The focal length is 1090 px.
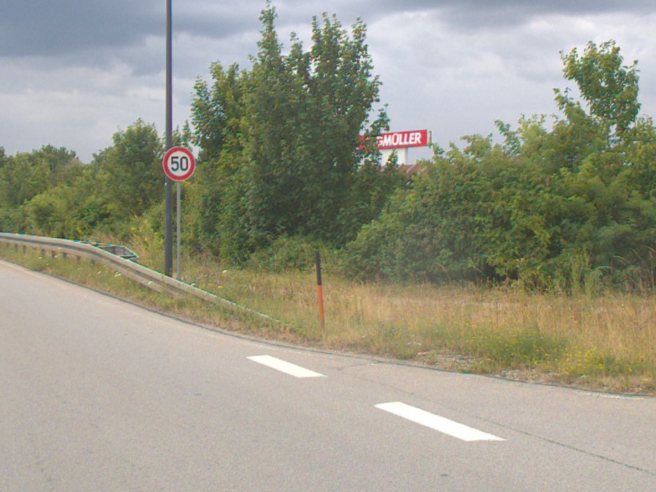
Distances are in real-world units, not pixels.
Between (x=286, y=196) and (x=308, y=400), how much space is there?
1860 centimetres

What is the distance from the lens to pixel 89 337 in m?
13.2

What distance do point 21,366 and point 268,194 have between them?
1662 centimetres

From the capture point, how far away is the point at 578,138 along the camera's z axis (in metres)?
19.9

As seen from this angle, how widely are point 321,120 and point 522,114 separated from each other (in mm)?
6577

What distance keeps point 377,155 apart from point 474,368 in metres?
15.6

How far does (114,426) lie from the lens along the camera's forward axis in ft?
25.3

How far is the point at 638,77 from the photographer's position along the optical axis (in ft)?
67.2

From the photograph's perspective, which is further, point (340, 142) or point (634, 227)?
point (340, 142)

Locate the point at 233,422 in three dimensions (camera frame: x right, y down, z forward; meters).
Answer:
(-0.67, 1.19, 7.76)

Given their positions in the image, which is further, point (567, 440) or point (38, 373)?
point (38, 373)

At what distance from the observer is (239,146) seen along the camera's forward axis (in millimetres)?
31915

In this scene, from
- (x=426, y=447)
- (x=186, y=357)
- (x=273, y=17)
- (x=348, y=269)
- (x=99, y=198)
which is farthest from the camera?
(x=99, y=198)

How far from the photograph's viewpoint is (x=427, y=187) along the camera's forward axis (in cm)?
2108

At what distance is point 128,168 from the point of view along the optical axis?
43.4m

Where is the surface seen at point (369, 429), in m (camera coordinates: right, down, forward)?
(0.29, 1.19, 7.50)

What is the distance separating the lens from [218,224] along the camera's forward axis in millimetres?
29044

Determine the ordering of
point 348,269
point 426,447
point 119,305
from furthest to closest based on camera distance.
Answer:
point 348,269 → point 119,305 → point 426,447

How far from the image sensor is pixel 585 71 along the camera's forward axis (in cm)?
2066

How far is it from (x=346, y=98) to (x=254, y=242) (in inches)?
175

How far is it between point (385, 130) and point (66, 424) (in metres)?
19.0

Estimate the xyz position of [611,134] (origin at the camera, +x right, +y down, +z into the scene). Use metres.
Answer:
(5.16, -1.93, 19.80)

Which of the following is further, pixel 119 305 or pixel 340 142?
pixel 340 142
